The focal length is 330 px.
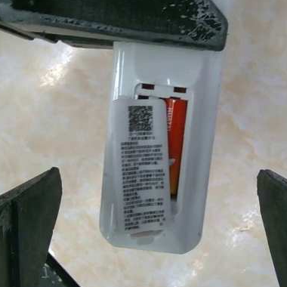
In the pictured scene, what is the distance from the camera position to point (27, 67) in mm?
385

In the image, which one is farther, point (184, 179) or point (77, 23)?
point (184, 179)

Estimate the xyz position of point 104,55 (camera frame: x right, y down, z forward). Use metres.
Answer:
(-0.042, -0.098, 0.363)

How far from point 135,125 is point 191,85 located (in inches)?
1.15

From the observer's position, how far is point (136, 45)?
0.135m

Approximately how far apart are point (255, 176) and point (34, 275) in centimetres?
26.5

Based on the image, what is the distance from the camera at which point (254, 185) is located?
0.338 metres

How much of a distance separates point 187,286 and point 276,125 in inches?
7.94

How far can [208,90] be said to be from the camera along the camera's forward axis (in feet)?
0.456

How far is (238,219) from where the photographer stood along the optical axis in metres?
0.345

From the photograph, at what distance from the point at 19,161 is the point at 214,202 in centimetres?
23.2

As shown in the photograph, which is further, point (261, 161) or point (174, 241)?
point (261, 161)

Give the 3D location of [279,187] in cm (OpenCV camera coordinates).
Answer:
(5.1, 1.6, 11.9)

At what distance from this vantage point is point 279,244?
11.9 cm

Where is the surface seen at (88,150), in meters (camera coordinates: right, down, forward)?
(-0.061, 0.007, 0.377)

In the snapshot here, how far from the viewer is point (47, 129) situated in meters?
0.387

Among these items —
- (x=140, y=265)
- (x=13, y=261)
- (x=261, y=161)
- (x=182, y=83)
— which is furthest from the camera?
(x=140, y=265)

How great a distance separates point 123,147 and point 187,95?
0.035 meters

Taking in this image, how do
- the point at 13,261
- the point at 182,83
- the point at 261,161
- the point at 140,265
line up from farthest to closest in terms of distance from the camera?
the point at 140,265 → the point at 261,161 → the point at 182,83 → the point at 13,261

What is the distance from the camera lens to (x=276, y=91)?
324mm

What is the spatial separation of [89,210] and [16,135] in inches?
4.85

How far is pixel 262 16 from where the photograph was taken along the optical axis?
0.321 m

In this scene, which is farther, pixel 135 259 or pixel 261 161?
pixel 135 259
